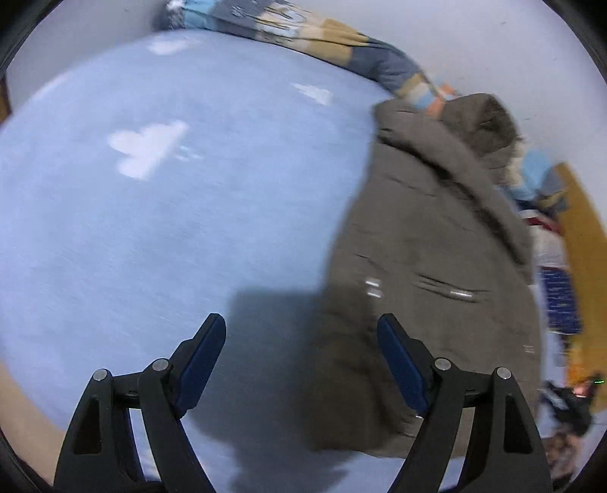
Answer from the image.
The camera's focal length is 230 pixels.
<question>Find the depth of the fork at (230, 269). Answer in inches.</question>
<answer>This photo doesn't show any fork.</answer>
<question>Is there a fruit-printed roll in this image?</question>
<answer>no</answer>
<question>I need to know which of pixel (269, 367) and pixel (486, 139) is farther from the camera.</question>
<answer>pixel (486, 139)</answer>
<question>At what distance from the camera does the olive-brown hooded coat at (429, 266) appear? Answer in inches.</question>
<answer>8 inches</answer>
